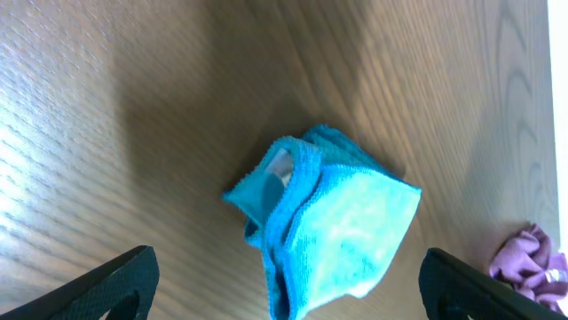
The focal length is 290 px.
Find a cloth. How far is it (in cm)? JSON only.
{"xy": [328, 207], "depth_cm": 18.4}
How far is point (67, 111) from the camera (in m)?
0.135
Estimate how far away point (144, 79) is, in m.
0.148
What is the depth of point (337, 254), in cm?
21.0
